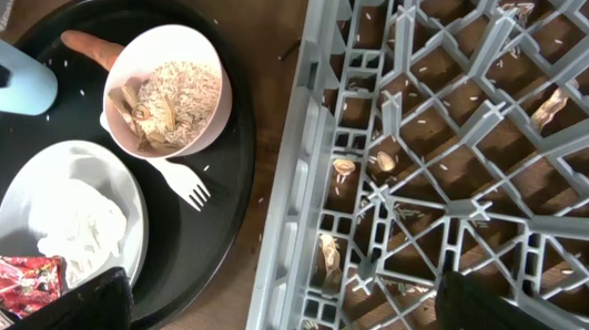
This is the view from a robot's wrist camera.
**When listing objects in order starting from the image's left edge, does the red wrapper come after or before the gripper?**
before

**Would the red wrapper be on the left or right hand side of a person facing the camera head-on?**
right

